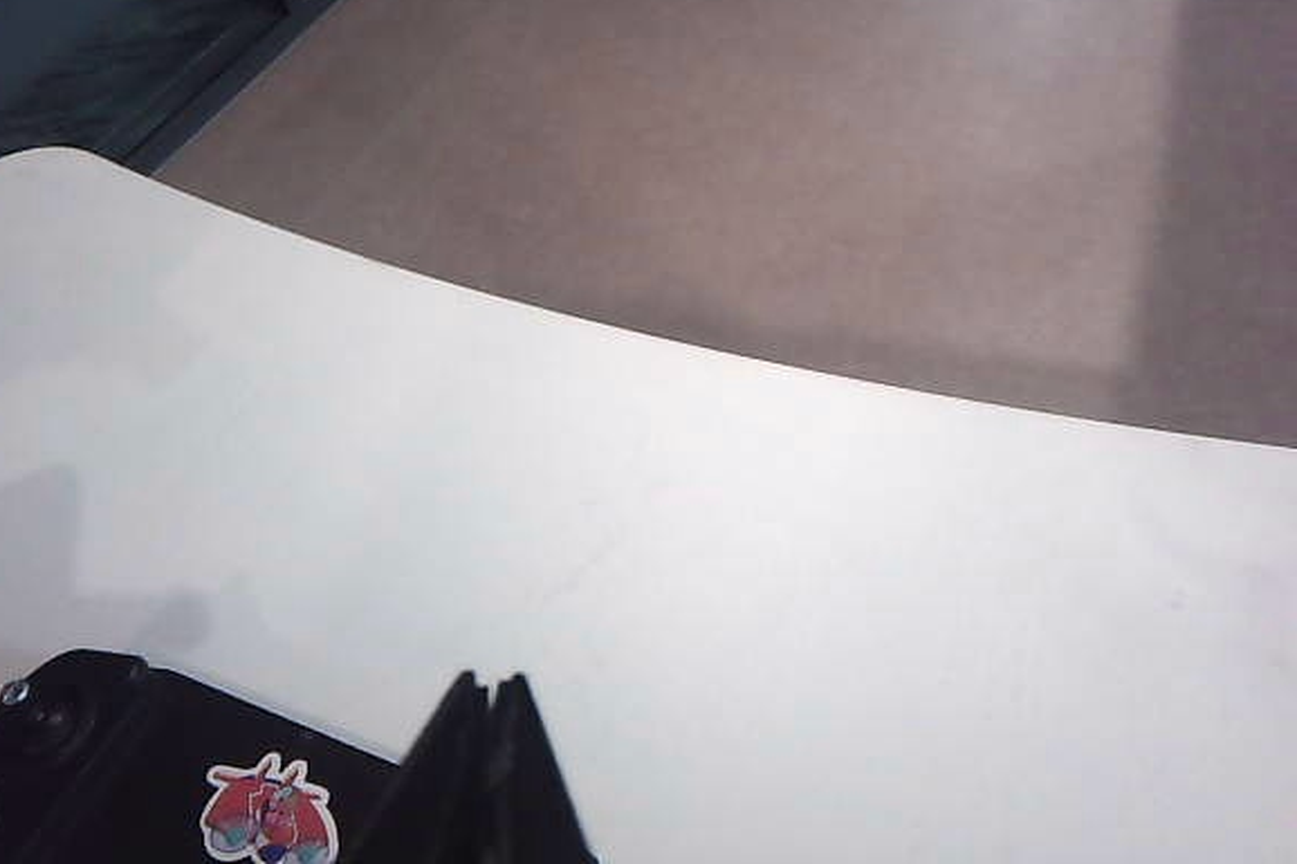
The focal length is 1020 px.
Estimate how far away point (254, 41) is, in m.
1.890
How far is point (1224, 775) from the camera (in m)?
0.327
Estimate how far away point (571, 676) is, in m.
0.366
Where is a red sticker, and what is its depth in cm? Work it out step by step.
Position in the image: (270, 811)
Edges: (205, 807), (328, 807)
Span in the image = 328 - 205 = 123 px
Actual span ≈ 3.8 cm
Depth = focal length × actual span / span in the image = 1020 × 3.8 / 123 = 31.5 cm
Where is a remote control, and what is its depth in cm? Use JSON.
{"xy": [108, 773], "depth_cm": 32.4}
